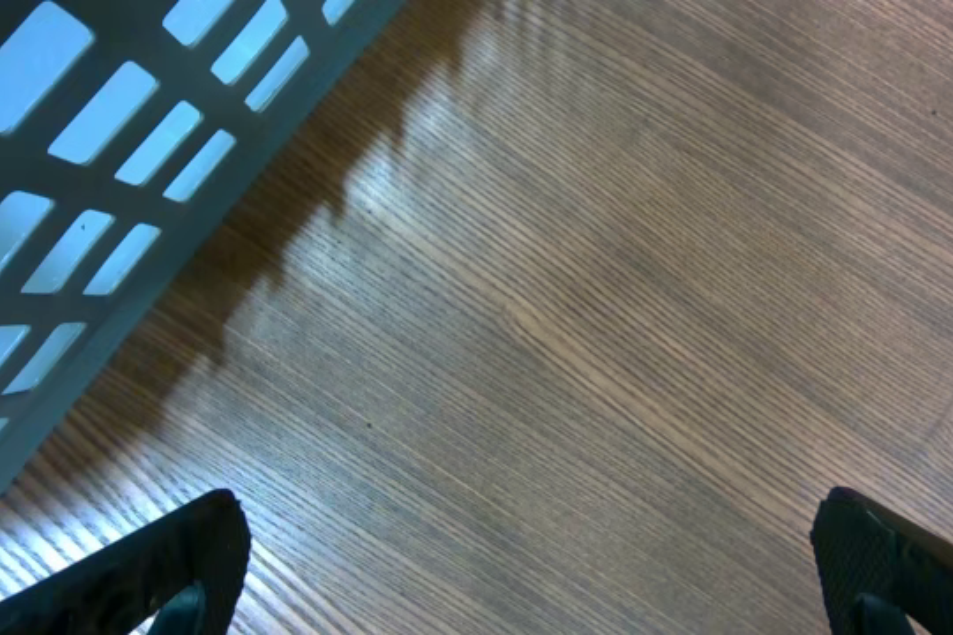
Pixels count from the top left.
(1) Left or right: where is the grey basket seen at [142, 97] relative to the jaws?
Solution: Left, judging by the image.
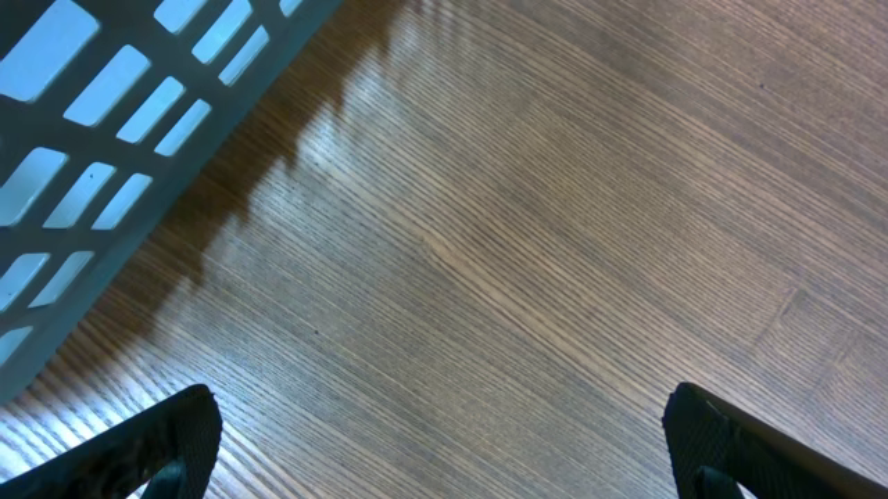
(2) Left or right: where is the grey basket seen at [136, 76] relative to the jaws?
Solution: Left, judging by the image.
